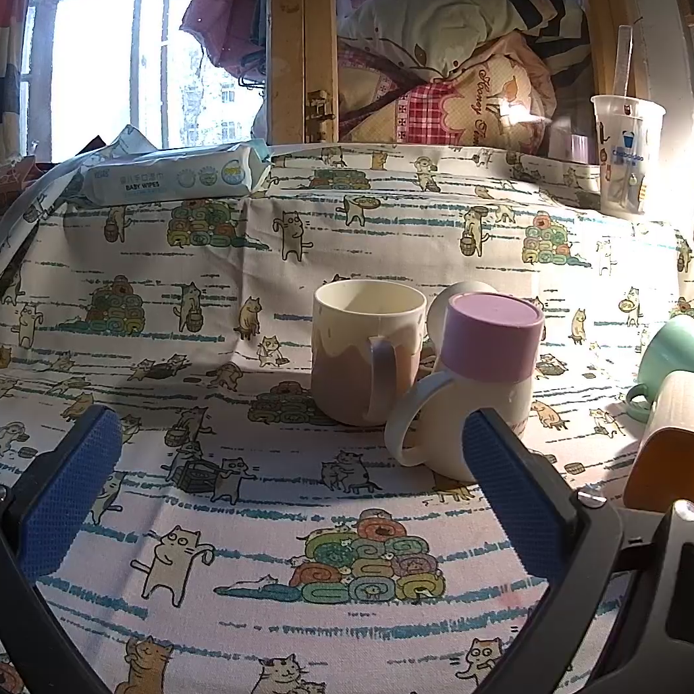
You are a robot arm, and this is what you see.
Input: Based on this photo, what's the distance between the cat-print cloth located at column 256, row 548 and the cream mug located at column 365, row 322?
Output: Approximately 15.1 cm
Input: Do you know how wide the cream mug located at column 365, row 322 is?
Output: Approximately 7.5 cm
